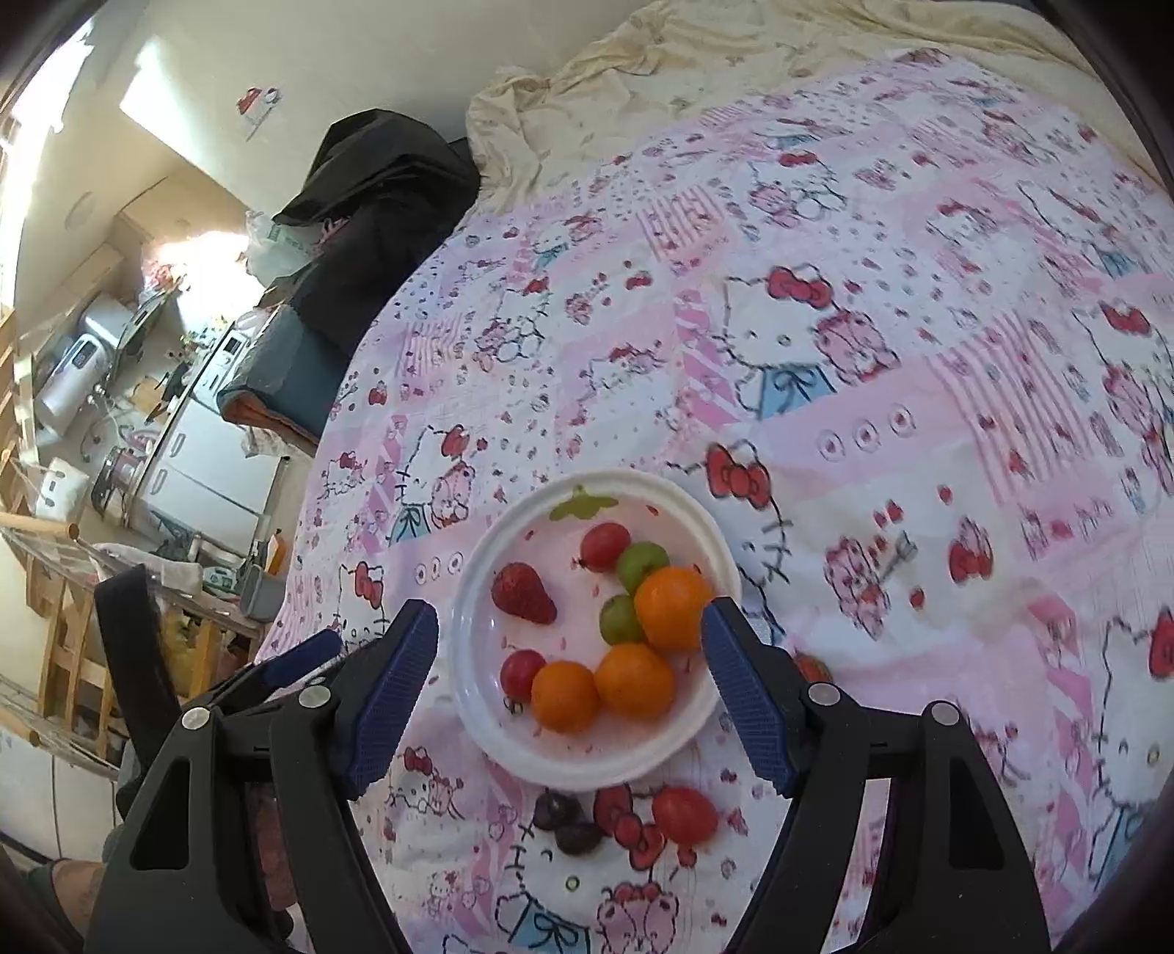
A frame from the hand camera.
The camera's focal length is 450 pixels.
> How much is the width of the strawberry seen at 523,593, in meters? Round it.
Edge to edge, the strawberry seen at 523,593 spans 0.04 m.
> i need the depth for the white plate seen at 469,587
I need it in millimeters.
The white plate seen at 469,587 appears at a camera distance of 313 mm.
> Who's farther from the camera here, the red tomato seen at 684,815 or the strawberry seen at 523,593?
Measured from the camera, the farther of the red tomato seen at 684,815 and the strawberry seen at 523,593 is the strawberry.
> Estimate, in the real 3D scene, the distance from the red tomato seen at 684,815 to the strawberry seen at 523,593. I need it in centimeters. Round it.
From the red tomato seen at 684,815 to the strawberry seen at 523,593 it is 17 cm.
